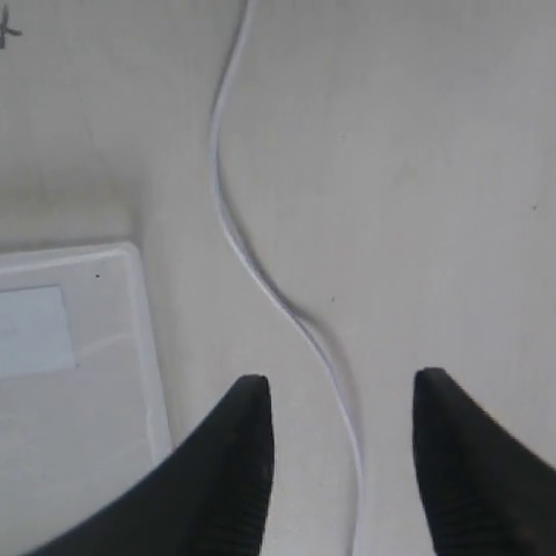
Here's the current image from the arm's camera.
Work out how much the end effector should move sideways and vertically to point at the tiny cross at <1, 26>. left by 8.9 cm, then up by 7.7 cm
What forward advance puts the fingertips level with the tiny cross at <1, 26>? 6.5 cm
